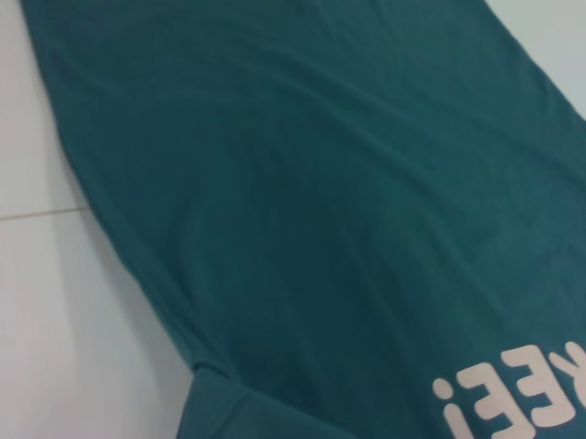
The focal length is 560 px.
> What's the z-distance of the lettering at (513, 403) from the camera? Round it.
0.36 m.
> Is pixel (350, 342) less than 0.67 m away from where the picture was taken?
Yes.
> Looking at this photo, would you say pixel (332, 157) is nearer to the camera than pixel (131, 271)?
No.
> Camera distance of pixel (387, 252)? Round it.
0.41 m.
